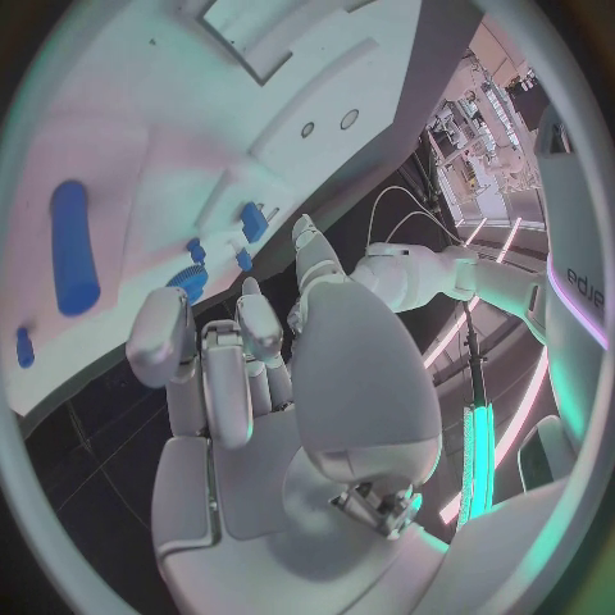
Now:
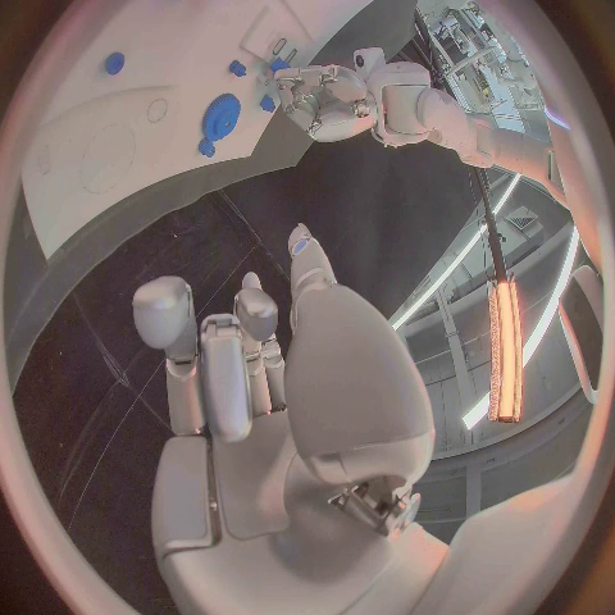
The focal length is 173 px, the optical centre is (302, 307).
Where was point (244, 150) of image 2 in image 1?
[219, 287]
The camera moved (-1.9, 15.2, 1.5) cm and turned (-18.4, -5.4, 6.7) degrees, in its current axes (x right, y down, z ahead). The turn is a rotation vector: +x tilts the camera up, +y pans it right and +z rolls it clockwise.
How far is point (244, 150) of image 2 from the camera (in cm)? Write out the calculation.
Match in image 1: (219, 287)
Lens distortion: too large to triangulate
Depth ≈ 29.9 cm
